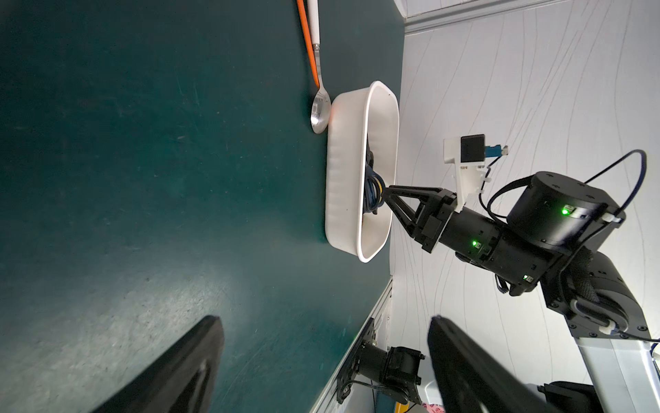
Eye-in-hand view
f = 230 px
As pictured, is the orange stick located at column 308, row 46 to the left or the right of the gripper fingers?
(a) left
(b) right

a

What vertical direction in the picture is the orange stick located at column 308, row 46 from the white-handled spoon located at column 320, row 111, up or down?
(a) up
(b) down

a

